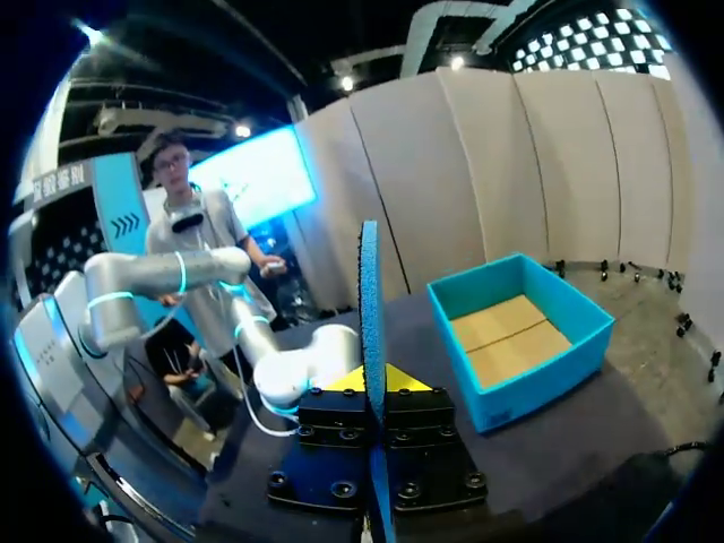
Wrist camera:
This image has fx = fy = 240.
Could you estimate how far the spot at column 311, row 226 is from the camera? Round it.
195cm
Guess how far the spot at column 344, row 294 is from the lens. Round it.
221cm
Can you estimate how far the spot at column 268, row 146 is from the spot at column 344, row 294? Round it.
145cm
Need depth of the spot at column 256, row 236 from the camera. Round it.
200cm
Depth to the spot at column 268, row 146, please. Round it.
143cm
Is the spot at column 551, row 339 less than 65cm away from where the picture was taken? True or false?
True
